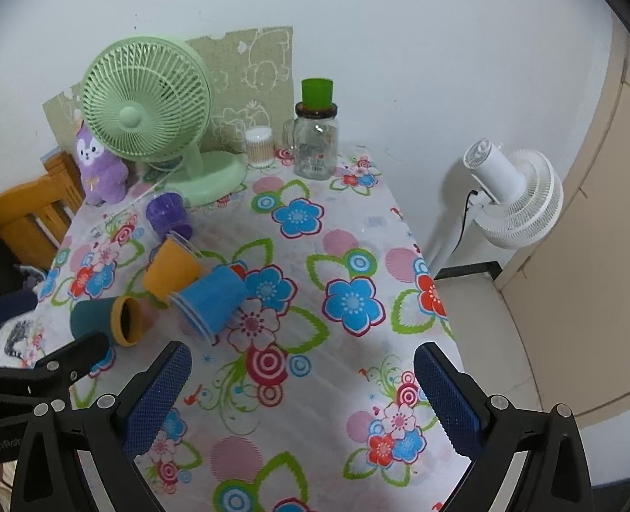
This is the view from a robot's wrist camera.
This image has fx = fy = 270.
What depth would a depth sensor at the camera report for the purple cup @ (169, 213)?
36.6 cm
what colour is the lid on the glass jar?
bright green
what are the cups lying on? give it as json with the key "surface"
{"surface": "a table with a floral tablecloth"}
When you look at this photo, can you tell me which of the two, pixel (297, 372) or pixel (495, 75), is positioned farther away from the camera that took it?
Pixel (495, 75)
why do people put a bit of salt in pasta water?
it seasons the pasta as it cooks so it tastes better.
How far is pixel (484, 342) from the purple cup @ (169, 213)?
132.8 cm
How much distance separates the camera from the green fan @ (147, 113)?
26.8 cm
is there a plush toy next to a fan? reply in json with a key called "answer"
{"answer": "yes"}
